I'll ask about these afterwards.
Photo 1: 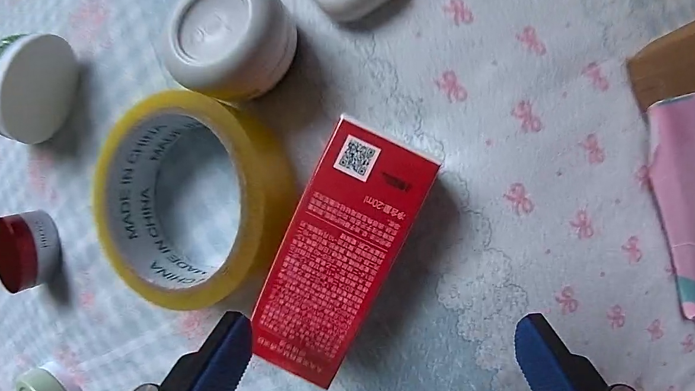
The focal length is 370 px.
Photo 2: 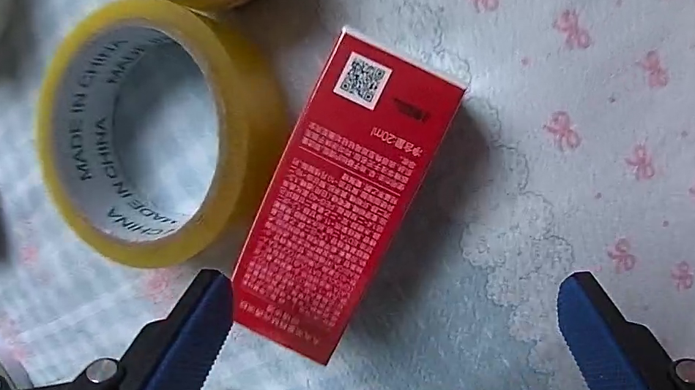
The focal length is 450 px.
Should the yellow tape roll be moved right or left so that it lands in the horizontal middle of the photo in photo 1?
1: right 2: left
1
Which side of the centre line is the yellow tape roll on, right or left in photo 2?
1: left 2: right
1
